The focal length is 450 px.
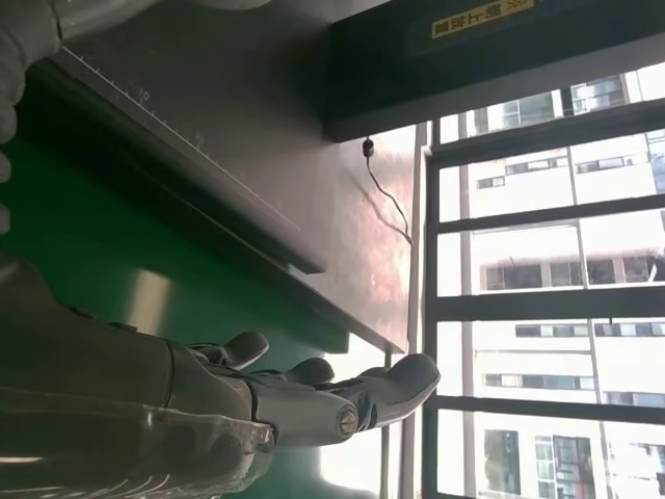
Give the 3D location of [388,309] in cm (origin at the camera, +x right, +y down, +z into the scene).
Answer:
(8.4, 9.1, 68.4)

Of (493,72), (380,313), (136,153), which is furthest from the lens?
(380,313)

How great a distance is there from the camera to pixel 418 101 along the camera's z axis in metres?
0.433

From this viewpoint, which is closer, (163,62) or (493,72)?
(163,62)

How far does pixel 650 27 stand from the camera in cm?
34.9

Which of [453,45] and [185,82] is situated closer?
[185,82]

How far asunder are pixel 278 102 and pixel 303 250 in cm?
13.8

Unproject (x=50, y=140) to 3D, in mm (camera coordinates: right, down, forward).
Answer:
(-184, -71, 284)

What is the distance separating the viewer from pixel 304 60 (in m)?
0.454

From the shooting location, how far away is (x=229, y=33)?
0.351 m

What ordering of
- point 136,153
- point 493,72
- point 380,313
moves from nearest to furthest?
point 136,153
point 493,72
point 380,313

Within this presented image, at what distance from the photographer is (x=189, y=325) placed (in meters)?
0.405

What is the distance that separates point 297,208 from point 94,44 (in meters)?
0.216

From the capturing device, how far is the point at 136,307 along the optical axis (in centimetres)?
35.7

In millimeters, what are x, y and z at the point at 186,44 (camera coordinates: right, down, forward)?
(-102, -143, 309)

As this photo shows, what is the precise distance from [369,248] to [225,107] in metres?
0.338

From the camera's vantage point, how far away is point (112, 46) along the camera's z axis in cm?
25.6

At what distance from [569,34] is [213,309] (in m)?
0.397

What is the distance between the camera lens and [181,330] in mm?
397

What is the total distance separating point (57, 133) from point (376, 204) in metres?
0.459

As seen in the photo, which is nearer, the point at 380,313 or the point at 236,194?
the point at 236,194

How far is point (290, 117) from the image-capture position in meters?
0.422

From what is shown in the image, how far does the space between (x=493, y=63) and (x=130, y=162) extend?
318 millimetres
